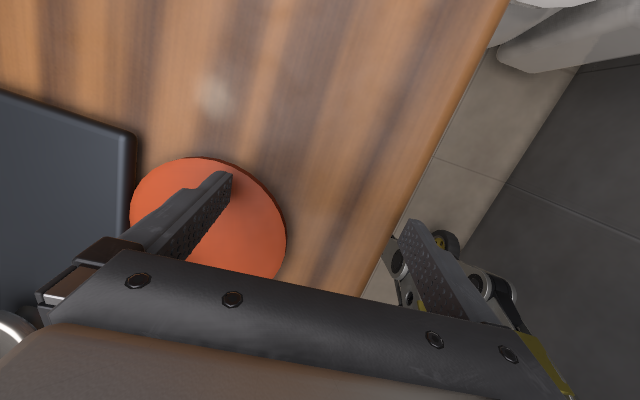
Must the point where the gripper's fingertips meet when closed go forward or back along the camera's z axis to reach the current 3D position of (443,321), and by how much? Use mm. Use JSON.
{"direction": "back", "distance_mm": 86}

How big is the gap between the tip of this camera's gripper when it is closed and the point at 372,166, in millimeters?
43

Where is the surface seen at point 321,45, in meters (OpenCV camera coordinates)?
(0.001, -0.084, 0.132)

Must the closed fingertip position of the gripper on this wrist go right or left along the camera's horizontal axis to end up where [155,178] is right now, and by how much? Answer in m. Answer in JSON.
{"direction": "left", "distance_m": 0.105}

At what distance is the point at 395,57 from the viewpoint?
132 mm

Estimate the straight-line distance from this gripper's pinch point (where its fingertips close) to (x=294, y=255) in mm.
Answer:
48

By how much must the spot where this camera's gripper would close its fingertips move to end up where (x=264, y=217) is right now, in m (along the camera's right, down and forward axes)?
(-0.037, 0.005, 0.007)

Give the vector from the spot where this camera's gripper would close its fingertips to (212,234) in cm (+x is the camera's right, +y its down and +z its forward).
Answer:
(-7.4, 1.7, 1.3)

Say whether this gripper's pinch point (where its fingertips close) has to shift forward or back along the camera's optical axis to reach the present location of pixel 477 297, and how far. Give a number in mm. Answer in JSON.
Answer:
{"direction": "back", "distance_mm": 53}

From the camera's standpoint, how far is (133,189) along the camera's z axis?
0.16 m

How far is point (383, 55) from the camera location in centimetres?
13.2

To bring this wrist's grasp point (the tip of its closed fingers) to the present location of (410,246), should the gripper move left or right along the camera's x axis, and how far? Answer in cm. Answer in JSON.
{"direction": "right", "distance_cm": 5.3}

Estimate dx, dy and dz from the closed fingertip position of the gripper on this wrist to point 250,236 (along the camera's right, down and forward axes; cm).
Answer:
(-4.7, 1.9, 1.2)

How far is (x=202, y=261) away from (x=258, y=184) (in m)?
0.07

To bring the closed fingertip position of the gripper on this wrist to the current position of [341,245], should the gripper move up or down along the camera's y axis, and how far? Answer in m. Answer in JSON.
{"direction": "down", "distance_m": 0.027}

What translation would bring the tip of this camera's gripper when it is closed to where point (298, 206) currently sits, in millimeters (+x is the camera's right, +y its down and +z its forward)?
(-15, -2, 13)

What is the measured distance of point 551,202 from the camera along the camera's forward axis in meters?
0.84

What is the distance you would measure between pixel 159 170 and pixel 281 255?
96 millimetres

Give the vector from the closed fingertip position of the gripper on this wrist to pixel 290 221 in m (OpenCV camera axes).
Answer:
(-0.021, 0.009, 0.018)

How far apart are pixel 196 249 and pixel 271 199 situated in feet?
0.22
